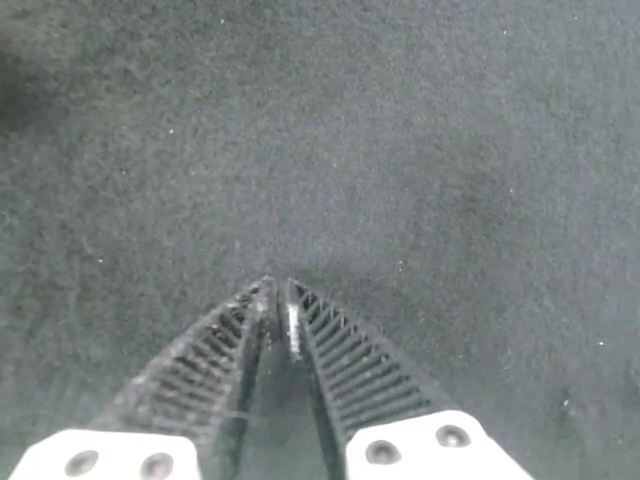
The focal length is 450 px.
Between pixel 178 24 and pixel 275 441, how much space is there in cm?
14.0

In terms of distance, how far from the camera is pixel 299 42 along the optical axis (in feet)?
0.550

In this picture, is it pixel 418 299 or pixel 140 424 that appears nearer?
pixel 140 424

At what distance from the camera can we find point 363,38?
178 mm

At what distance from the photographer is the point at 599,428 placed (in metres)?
0.199

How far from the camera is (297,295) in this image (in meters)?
0.126

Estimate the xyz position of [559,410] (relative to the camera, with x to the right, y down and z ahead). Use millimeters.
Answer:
(103, 75, 192)

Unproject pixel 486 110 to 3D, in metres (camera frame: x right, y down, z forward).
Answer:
(0.074, -0.053, 0.197)

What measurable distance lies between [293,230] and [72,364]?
78 millimetres

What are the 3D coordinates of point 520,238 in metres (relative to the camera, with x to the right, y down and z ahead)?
(0.088, 0.002, 0.196)

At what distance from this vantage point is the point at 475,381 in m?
0.178

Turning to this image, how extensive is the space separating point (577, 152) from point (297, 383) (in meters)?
0.169

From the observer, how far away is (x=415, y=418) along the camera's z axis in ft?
0.270

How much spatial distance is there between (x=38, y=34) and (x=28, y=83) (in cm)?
1.6

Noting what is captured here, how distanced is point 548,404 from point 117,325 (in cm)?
17.1

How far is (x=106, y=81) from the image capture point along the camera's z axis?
141 millimetres

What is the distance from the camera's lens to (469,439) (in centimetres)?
7.8

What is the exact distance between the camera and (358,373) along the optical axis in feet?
0.308

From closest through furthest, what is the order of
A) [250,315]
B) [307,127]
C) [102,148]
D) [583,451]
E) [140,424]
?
[140,424] → [250,315] → [102,148] → [307,127] → [583,451]

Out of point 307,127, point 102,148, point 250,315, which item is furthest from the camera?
point 307,127

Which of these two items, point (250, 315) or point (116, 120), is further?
point (116, 120)

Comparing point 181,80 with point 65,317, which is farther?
point 181,80

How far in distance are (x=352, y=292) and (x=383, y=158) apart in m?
0.053
